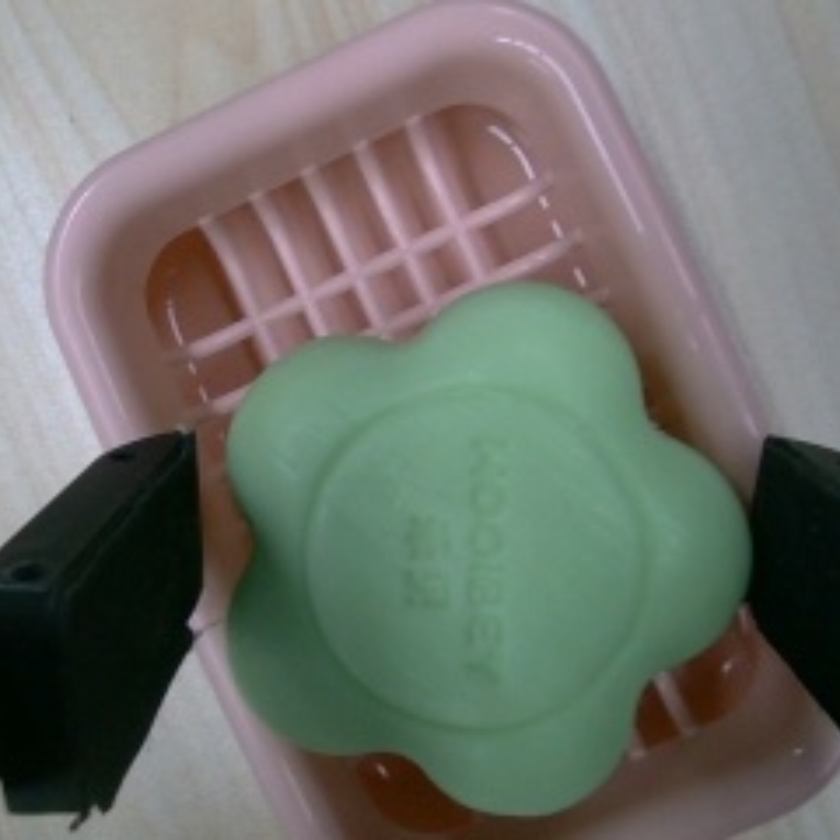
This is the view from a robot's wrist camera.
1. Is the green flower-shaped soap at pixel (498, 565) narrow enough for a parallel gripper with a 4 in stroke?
Yes.
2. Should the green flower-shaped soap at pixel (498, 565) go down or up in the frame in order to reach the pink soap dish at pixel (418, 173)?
Up.
